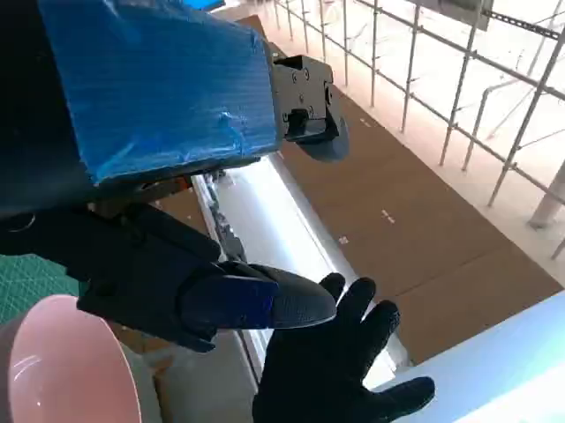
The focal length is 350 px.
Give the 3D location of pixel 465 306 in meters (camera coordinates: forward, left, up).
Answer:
(1.845, -0.989, -0.498)

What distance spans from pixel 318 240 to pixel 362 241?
0.32 meters

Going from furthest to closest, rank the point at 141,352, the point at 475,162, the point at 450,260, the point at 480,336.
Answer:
the point at 475,162, the point at 450,260, the point at 141,352, the point at 480,336

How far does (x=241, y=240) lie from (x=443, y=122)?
80.27 inches

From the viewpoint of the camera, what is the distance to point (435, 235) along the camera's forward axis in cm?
216.3

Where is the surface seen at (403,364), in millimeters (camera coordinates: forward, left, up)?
(1753, -624, -770)

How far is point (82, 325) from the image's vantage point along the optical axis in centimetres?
34.9

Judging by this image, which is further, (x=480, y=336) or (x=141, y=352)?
(x=141, y=352)

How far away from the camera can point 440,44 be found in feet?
9.39

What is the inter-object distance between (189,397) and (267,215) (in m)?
1.56

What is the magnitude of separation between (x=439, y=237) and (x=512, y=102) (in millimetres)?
1235

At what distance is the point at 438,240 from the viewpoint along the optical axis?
84.07 inches

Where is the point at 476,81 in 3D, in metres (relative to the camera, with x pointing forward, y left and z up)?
(2.679, -1.522, 1.034)

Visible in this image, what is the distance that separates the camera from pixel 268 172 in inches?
122.44

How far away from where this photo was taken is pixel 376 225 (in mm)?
2293

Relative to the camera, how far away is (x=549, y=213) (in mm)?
2227

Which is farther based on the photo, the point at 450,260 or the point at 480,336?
the point at 450,260

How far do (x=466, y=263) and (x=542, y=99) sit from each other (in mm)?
1303

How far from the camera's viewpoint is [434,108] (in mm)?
3069

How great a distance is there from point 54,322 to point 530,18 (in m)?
2.92

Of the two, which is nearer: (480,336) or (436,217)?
(480,336)

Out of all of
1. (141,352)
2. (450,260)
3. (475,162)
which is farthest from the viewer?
(475,162)

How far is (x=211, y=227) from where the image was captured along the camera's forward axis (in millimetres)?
2380
